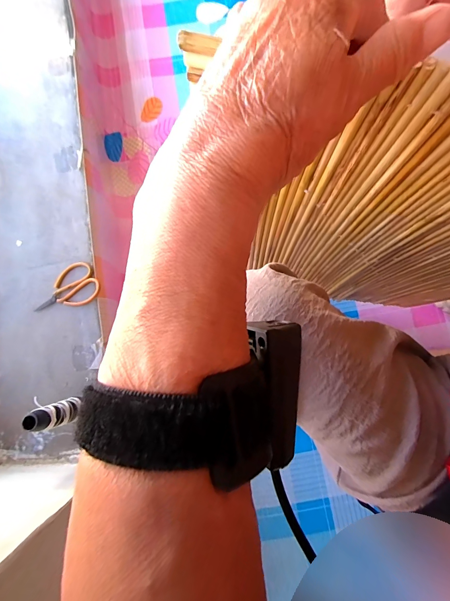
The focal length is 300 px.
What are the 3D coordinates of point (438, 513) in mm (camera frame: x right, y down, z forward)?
(180, 179, 249)

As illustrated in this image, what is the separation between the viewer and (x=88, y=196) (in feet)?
1.837

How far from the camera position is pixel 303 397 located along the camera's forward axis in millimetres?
232

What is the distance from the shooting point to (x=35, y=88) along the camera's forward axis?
0.587 metres

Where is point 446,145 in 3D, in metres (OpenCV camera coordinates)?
(0.137, -0.096, 0.184)

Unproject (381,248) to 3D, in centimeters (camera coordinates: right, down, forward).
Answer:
(18.6, -6.1, 35.3)

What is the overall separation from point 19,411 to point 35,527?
254 millimetres

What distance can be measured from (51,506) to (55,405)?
0.421ft

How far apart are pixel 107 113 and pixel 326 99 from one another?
31.39 inches

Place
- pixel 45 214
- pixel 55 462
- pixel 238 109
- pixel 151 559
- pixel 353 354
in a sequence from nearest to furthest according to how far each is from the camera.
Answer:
1. pixel 151 559
2. pixel 238 109
3. pixel 353 354
4. pixel 55 462
5. pixel 45 214

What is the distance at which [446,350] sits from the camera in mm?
632

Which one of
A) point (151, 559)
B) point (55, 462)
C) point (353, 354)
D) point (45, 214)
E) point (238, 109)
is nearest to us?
point (151, 559)

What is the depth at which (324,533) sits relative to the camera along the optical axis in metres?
0.600

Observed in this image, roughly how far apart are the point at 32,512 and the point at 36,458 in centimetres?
17.1

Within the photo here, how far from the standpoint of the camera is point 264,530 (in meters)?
0.569

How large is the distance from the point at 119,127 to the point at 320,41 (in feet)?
2.503

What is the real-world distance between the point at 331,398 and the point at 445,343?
1.842 feet

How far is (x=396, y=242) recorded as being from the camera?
1.081 feet

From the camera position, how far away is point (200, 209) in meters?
0.100

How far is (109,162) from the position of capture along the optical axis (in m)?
0.705

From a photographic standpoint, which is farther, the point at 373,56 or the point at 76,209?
the point at 76,209

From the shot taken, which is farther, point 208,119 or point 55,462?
point 55,462

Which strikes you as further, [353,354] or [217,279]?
[353,354]
